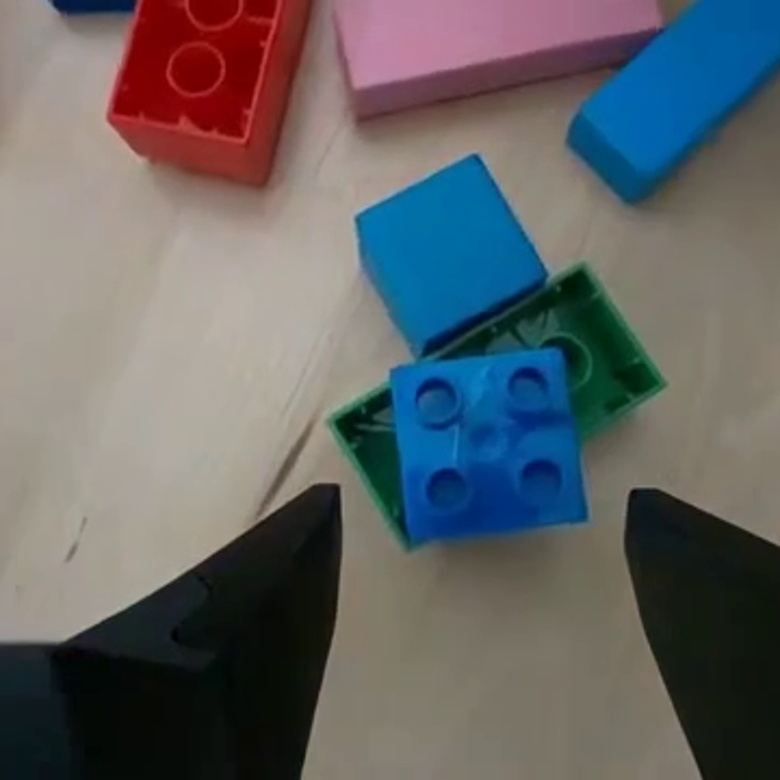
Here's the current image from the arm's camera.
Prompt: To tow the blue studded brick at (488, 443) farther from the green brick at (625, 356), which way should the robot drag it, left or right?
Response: left

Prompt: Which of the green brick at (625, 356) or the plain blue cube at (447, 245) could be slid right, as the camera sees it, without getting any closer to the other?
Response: the green brick

